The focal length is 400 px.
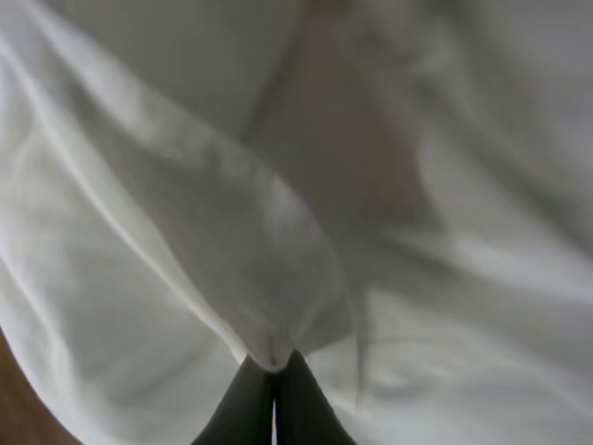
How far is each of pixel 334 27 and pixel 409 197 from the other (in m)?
0.054

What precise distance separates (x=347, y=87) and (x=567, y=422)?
4.79 inches

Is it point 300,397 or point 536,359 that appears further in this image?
point 536,359

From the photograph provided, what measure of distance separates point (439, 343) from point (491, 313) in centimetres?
1.8

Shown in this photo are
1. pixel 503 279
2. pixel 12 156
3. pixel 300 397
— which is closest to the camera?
pixel 300 397

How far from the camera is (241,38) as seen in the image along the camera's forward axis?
12.0cm

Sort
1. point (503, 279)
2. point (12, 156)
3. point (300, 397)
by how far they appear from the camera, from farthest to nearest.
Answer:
point (12, 156)
point (503, 279)
point (300, 397)

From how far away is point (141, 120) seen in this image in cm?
13.2

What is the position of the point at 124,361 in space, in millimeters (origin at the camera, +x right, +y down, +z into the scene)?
(-67, 54, 152)

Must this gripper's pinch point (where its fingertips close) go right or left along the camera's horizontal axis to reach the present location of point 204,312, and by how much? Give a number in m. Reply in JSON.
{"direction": "left", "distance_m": 0.027}

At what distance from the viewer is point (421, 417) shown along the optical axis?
13.6 centimetres

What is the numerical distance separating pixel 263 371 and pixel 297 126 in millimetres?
74

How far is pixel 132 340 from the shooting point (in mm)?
151

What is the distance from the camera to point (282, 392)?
0.071 metres

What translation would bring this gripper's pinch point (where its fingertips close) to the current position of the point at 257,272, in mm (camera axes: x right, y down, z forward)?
(-7, -18, 39)

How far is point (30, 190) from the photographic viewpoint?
14.6cm

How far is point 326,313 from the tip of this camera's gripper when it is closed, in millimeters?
42

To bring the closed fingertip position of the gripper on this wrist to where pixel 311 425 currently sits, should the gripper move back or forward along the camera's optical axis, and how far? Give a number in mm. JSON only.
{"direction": "back", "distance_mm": 36}

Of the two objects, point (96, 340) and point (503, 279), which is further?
point (96, 340)

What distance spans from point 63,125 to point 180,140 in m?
0.045

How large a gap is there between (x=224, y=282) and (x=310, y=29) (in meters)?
0.085

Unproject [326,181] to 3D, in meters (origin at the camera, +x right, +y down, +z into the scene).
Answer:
(0.009, -0.013, 0.126)

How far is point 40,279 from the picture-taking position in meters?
0.151

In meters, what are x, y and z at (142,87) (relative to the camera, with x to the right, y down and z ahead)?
(-0.051, -0.045, 0.129)

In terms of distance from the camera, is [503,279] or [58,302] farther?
[58,302]

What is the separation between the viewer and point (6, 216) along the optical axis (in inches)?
5.91

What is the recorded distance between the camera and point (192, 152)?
0.431 feet
